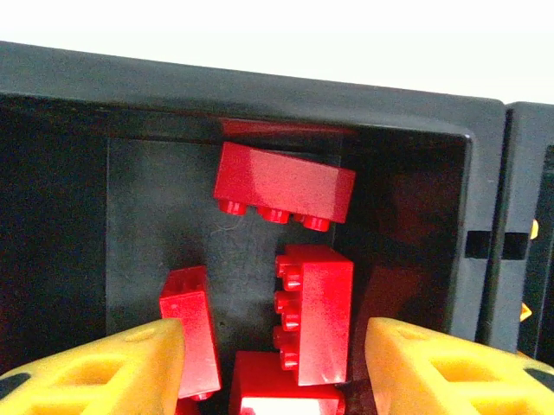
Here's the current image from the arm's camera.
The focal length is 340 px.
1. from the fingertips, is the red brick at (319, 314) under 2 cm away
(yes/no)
no
